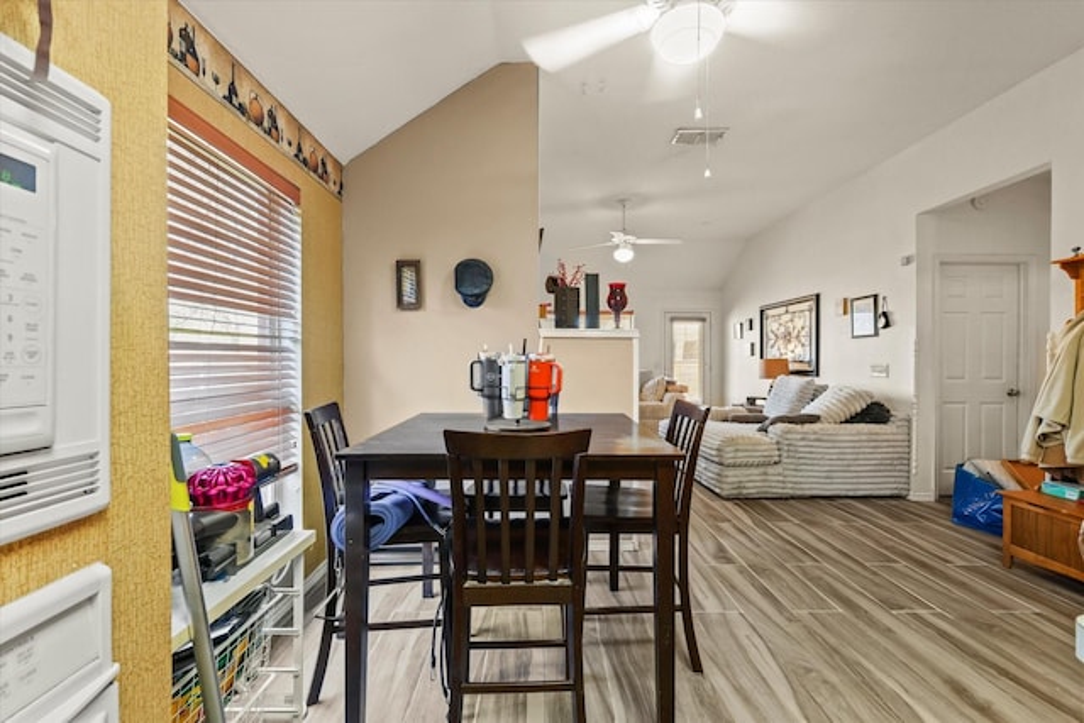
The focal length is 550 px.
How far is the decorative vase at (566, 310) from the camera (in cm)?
341.4
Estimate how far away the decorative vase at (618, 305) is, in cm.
332.4
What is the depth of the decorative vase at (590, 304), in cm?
343.1
